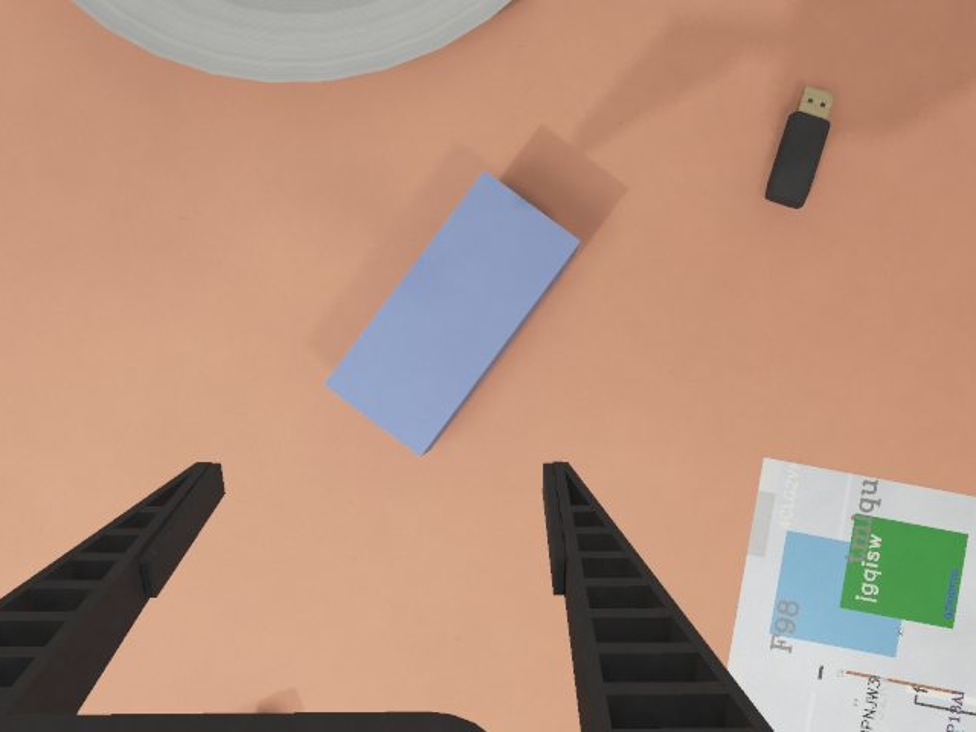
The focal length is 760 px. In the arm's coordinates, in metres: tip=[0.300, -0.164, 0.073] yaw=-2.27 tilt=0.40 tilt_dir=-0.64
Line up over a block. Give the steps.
Block: pixel (453, 314)
Where the gripper would land: (442, 439)
Offset right in the picture: about 0.006 m
Offset up in the picture: about 0.047 m
Picture right, in the arm's axes = (cos(yaw), sin(yaw)) = (cos(-2.27), sin(-2.27)) = (-0.644, -0.765)
Picture up, in the arm's axes = (-sin(yaw), cos(yaw)) = (0.765, -0.644)
Move = offset right * picture right + offset up * picture up = 0.006 * (-0.644, -0.765) + 0.047 * (0.765, -0.644) = (0.032, -0.035) m
New position = tip + move = (0.300, -0.164) + (0.032, -0.035) = (0.332, -0.199) m
Distance to move = sqrt(0.032^2 + (-0.035)^2) = 0.047 m
Lined up to begin with (within 0.02 m)? 0.047 >= 0.02, so no
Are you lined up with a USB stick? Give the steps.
USB stick: pixel (799, 150)
Where the gripper would land: (442, 439)
Offset right in the picture: about 0.140 m
Offset up in the picture: about 0.114 m
Picture right, in the arm's axes = (cos(yaw), sin(yaw)) = (cos(-2.27), sin(-2.27)) = (-0.644, -0.765)
Picture up, in the arm's axes = (-sin(yaw), cos(yaw)) = (0.765, -0.644)
Move = offset right * picture right + offset up * picture up = 0.140 * (-0.644, -0.765) + 0.114 * (0.765, -0.644) = (-0.003, -0.181) m
New position = tip + move = (0.300, -0.164) + (-0.003, -0.181) = (0.297, -0.345) m
Distance to move = sqrt((-0.003)^2 + (-0.181)^2) = 0.181 m
Lined up (within 0.02 m)? 0.181 >= 0.02, so no
